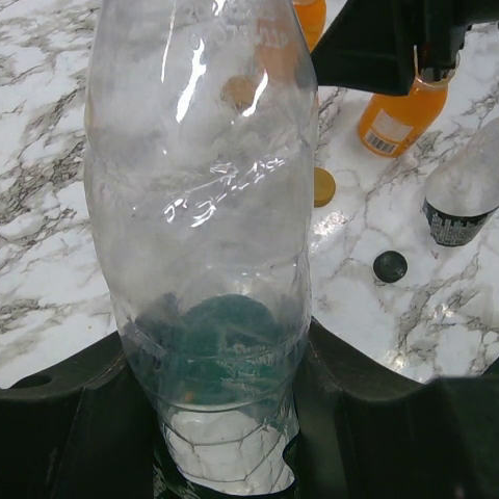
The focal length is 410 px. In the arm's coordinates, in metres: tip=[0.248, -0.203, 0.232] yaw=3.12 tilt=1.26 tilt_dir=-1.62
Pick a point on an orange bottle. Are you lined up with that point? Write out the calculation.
Orange bottle: pixel (311, 16)
Where the gripper would land if it went straight down: (228, 305)
Gap right in the image ≈ 0.082 m
Gap up in the image ≈ 0.320 m
Image right, in the arm's axes = (cos(yaw), sin(yaw)) = (cos(3.12), sin(3.12)) = (-1.000, 0.022)
Image up, in the arm's axes = (-sin(yaw), cos(yaw)) = (-0.022, -1.000)
Move = gap right × image right + gap up × image up = 0.082 × (-1.000, 0.022) + 0.320 × (-0.022, -1.000) = (-0.089, -0.318) m
New position = tip + move = (0.248, -0.203) + (-0.089, -0.318) = (0.159, -0.521) m
Distance to move = √((-0.089)² + (-0.318)²) = 0.330 m
Lined up (within 0.02 m)? 0.330 ≥ 0.02, so no
